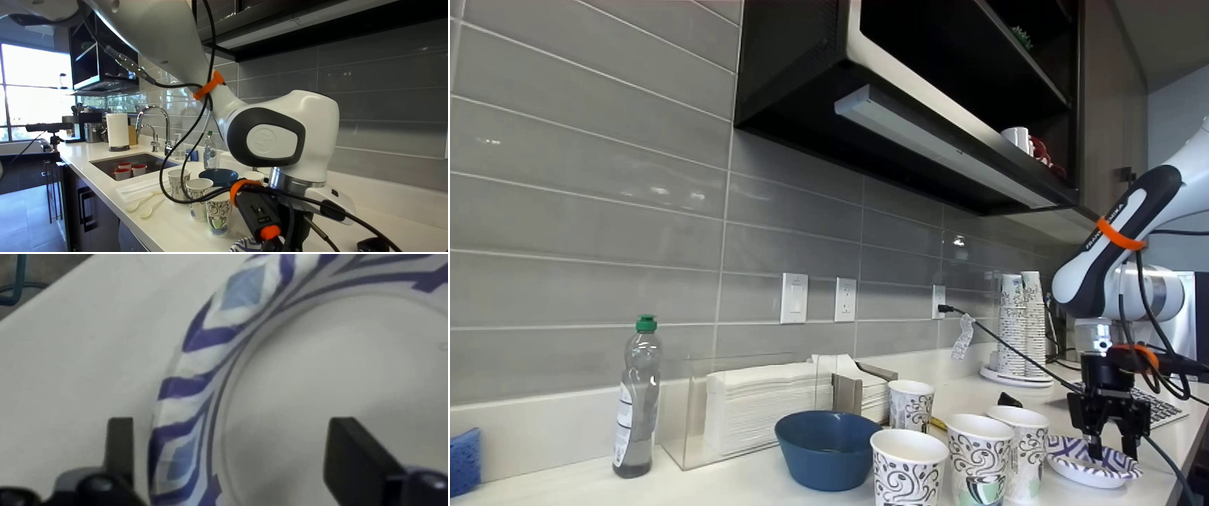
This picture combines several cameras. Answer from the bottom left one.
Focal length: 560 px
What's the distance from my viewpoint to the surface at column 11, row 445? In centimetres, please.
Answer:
17.9 cm
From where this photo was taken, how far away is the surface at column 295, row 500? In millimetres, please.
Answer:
206 mm
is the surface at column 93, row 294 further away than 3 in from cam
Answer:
yep
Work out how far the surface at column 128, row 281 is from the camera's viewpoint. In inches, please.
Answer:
7.0 in
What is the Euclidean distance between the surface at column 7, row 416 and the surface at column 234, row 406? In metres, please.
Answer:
0.076 m
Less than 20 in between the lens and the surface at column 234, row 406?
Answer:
yep
